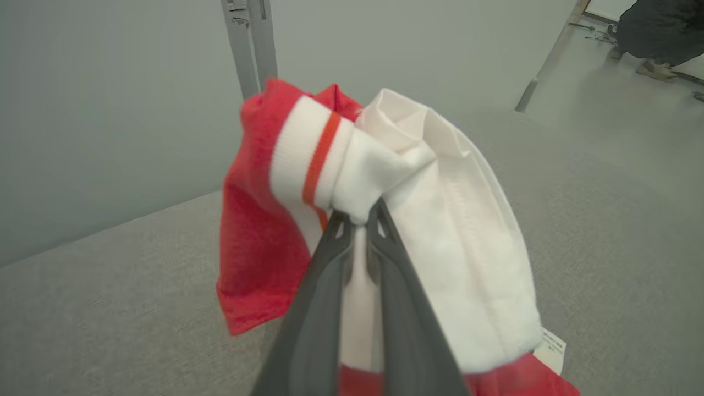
How far is pixel (x=562, y=314) from me, looking through this camera? (in cm)
23.3 centimeters.
Find the real distance, not the image one, between pixel (x=226, y=365) and pixel (x=562, y=314). (in cm)
28.2 centimeters.
Find out if pixel (x=573, y=362) is farther than 40 centimeters from the camera
No.
Where along the depth axis is pixel (x=580, y=207), counting from the camera? (in cm)
33.0 centimeters.
Pixel (x=555, y=343) is less than 45 centimeters from camera, true?
Yes.
the depth at pixel (x=645, y=229)? (in cm)
31.9 centimeters.
